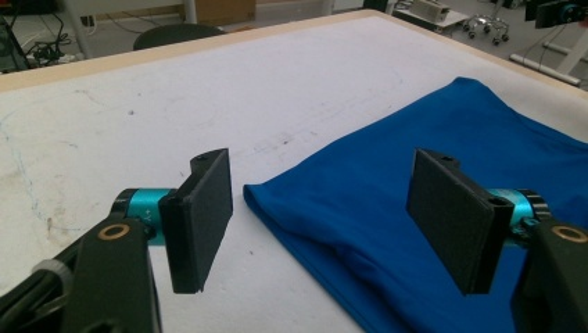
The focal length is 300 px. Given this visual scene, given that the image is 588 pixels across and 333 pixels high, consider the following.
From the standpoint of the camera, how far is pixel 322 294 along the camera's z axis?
18.0 centimetres

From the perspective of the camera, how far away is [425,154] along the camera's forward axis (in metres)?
0.103

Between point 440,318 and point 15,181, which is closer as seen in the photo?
point 440,318

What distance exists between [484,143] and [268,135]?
223 mm

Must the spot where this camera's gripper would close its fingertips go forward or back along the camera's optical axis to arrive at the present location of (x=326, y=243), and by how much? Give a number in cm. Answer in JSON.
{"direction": "forward", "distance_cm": 8.5}

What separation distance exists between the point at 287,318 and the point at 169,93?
256 millimetres

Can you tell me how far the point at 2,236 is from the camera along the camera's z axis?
0.184 metres

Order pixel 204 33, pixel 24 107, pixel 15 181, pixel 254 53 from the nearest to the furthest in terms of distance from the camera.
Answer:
pixel 15 181, pixel 24 107, pixel 254 53, pixel 204 33

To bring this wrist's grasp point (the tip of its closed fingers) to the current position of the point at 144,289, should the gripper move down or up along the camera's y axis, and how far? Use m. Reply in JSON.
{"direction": "down", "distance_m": 0.019}

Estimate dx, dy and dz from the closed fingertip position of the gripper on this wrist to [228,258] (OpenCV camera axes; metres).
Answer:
(-0.052, 0.056, 0.079)

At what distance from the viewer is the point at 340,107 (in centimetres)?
33.6

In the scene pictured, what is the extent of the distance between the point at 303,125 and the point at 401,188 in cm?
11.3

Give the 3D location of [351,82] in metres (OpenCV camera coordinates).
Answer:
(0.073, -0.107, 0.383)

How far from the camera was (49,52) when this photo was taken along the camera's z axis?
1554 mm

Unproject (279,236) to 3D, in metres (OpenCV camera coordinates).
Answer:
(-0.010, 0.047, 0.204)

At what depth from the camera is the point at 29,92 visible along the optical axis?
293 mm

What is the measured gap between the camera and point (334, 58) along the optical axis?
1.413ft

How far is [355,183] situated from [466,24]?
3261 millimetres

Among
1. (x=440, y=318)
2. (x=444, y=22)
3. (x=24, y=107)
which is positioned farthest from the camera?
(x=444, y=22)

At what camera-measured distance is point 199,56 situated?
389mm

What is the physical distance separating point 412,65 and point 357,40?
104 millimetres

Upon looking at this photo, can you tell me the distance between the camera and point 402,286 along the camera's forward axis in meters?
0.182

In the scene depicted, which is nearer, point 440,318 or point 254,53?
point 440,318

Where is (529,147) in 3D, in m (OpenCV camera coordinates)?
(0.246, -0.020, 0.312)

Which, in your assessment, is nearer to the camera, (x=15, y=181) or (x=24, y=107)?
(x=15, y=181)

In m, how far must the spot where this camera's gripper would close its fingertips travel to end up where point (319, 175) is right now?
0.135

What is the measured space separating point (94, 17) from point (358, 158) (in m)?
2.386
